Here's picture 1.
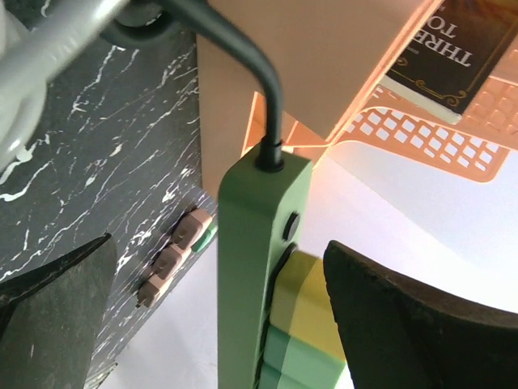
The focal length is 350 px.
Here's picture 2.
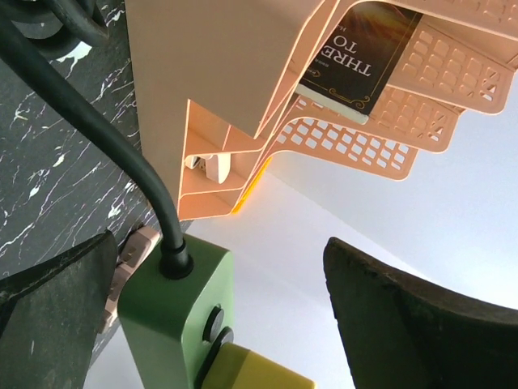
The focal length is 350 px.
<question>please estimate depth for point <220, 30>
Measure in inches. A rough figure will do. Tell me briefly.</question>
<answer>It's about 6 inches away.</answer>
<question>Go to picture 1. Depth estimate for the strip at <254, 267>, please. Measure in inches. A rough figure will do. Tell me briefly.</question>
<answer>Approximately 6 inches.</answer>
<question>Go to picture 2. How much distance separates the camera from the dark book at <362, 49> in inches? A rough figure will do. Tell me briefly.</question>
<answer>Somewhere near 13 inches.</answer>
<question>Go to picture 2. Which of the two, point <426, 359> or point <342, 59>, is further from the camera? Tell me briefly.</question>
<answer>It would be point <342, 59>.</answer>
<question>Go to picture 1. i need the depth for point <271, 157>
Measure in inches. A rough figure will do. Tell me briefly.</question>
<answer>I'd estimate 6 inches.</answer>
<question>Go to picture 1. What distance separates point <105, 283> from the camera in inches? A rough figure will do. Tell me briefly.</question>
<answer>5 inches, roughly.</answer>
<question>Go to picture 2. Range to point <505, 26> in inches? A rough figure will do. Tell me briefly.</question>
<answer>About 12 inches.</answer>
